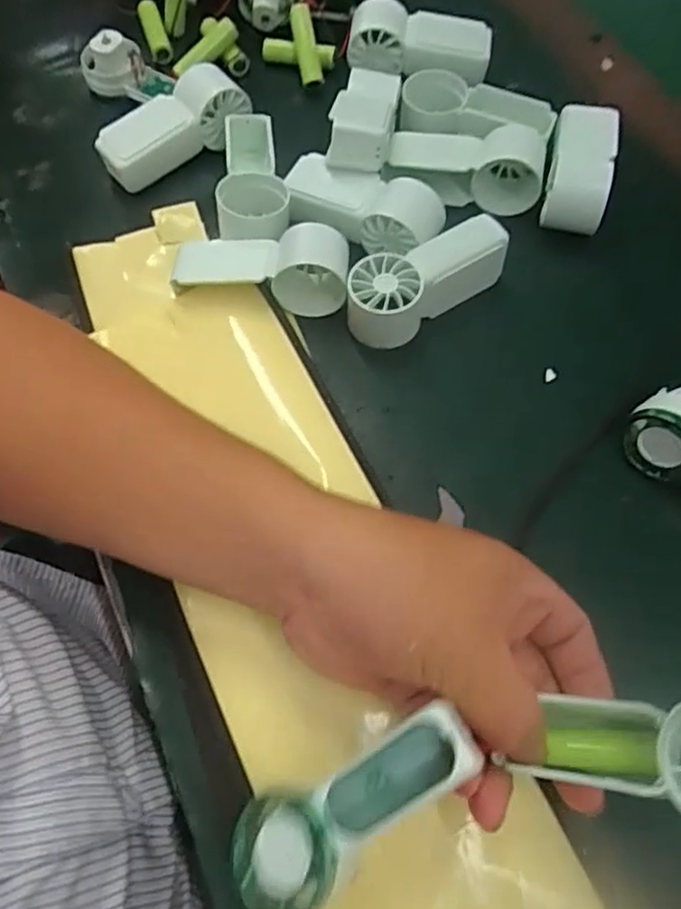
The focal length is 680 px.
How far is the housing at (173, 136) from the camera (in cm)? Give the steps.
Edge pixels: (111, 177), (241, 88)
Real size: about 9.6 cm
Apparent size = sqrt((241 - 111)^2 + (177 - 88)^2) = 158 px
Depth = focal length * real size / apparent size = 680 * 9.6 / 158 = 41.3 cm
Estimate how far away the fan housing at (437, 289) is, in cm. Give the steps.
Edge pixels: (347, 315), (506, 255)
Real size: about 9.1 cm
Apparent size = sqrt((506 - 347)^2 + (315 - 255)^2) = 170 px
Depth = focal length * real size / apparent size = 680 * 9.1 / 170 = 36.4 cm
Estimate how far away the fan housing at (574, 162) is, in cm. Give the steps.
Edge pixels: (593, 105), (570, 233)
Real size: about 7.7 cm
Apparent size = sqrt((593 - 570)^2 + (233 - 105)^2) = 130 px
Depth = focal length * real size / apparent size = 680 * 7.7 / 130 = 40.3 cm
